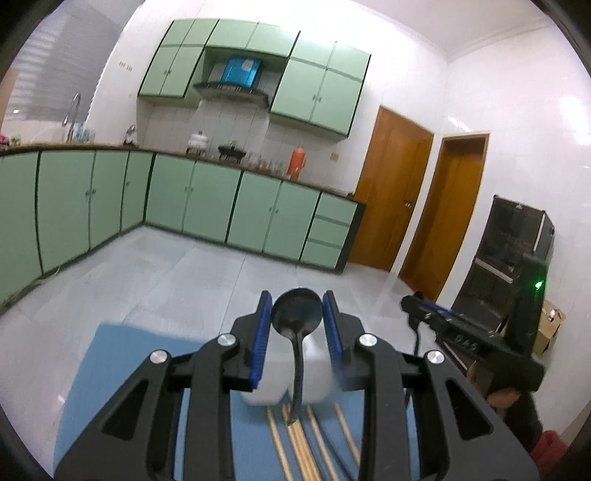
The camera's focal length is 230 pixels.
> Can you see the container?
yes
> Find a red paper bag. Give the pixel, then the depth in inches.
There isn't a red paper bag in this view.
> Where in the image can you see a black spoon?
296,315
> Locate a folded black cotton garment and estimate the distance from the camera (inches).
No folded black cotton garment in view, so I can't say.
